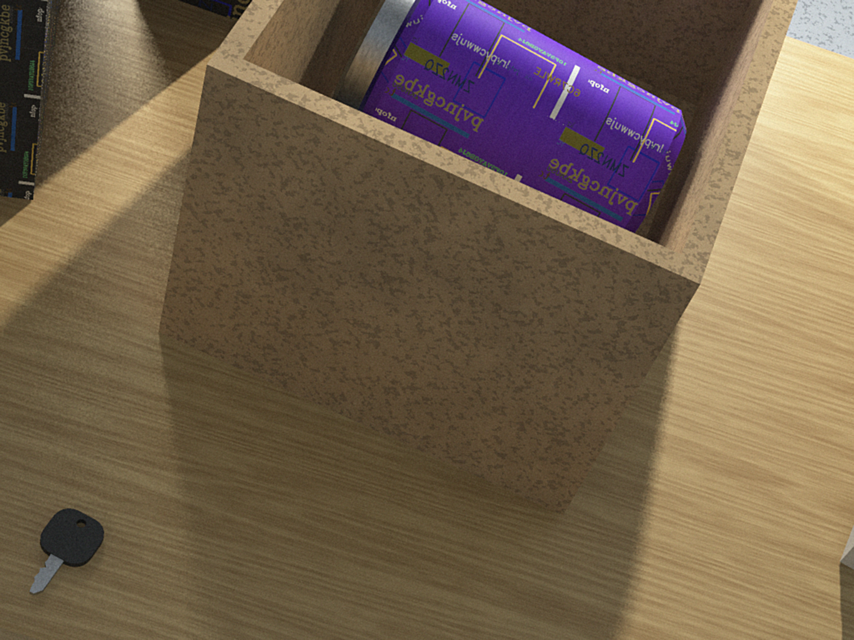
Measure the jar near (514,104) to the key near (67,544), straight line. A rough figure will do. roughly 10 inches
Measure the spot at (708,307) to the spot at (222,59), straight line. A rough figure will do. roughly 13 inches
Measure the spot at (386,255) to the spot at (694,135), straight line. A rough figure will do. roughly 10 inches
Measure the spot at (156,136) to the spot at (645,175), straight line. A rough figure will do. roughly 10 inches
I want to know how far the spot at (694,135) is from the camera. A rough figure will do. Its depth is about 33 inches.
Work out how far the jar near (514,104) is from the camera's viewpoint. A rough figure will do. The camera is 28 inches from the jar near (514,104).
